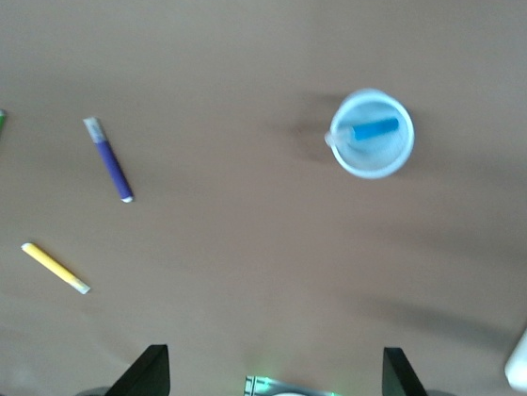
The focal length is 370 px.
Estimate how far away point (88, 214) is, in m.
0.606
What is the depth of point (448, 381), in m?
0.655
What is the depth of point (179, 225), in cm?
59.2
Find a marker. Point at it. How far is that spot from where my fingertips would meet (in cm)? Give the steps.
Where the fingertips would meet: at (279, 355), depth ≈ 16.4 cm
Marker: at (92, 124), depth ≈ 53.1 cm
Ahead = object depth - fingertip depth = 53.1 - 16.4 = 36.7 cm
Right of the fingertips ≈ -29.9 cm
Down from the fingertips ≈ -20.4 cm
Total distance = √(ahead² + right² + down²) = √(36.7² + (-29.9)² + (-20.4)²) = 51.5 cm
